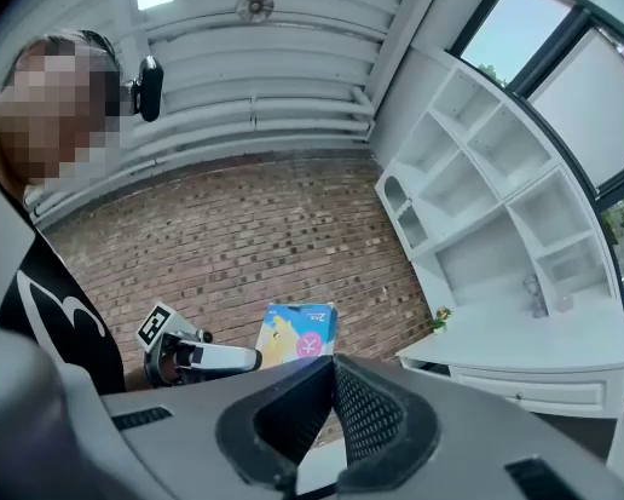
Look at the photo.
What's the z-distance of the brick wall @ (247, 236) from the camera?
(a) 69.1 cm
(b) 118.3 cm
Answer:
(b) 118.3 cm
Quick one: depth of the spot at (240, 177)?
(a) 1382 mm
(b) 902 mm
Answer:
(a) 1382 mm
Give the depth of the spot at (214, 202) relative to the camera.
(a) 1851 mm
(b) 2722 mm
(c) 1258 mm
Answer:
(c) 1258 mm
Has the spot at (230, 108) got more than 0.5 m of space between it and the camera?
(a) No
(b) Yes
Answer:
(b) Yes
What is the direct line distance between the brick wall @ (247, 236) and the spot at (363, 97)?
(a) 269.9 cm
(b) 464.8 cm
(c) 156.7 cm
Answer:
(c) 156.7 cm
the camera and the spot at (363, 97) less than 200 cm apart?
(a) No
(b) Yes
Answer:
(b) Yes
